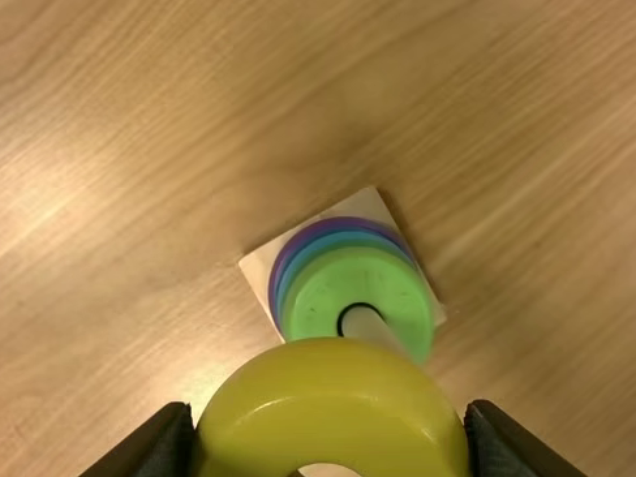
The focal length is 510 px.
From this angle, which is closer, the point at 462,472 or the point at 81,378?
the point at 462,472

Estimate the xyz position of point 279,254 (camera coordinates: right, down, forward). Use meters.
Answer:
(-0.020, 0.008, 0.263)

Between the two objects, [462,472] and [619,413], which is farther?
[619,413]

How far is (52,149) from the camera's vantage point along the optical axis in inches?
11.31

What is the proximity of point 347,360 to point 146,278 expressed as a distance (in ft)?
0.760

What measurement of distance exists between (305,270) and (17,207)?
0.191m

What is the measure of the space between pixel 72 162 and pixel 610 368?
0.334 m

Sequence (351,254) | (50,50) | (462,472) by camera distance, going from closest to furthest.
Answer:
1. (462,472)
2. (351,254)
3. (50,50)

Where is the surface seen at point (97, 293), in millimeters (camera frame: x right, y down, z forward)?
(-126, 32, 289)

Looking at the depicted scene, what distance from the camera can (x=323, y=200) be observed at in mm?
292

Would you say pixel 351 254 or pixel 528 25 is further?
pixel 528 25

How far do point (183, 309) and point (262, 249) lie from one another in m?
0.062

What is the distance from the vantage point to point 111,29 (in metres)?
0.287

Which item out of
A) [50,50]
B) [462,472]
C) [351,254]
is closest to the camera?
[462,472]

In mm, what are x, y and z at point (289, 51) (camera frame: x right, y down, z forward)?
(-16, -106, 290)

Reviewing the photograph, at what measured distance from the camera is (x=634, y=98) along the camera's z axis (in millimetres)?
296

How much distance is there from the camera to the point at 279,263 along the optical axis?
25.1cm

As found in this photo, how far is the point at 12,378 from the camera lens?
0.946 feet

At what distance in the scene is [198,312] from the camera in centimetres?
29.1

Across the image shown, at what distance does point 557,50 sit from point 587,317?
15.7 cm

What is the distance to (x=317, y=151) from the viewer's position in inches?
11.47

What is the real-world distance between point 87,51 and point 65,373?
0.183 m

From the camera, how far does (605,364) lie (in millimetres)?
297
